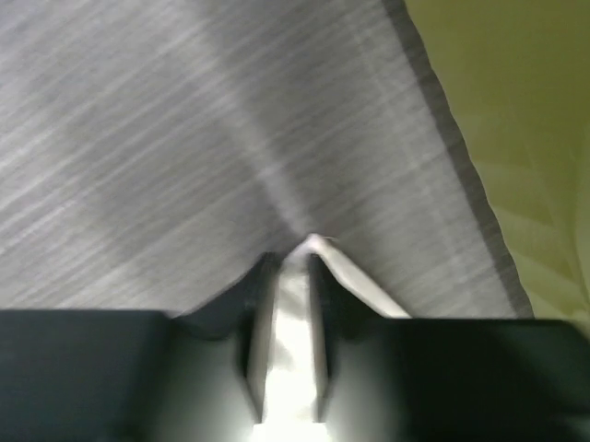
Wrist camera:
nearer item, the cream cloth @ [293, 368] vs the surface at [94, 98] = the surface at [94, 98]
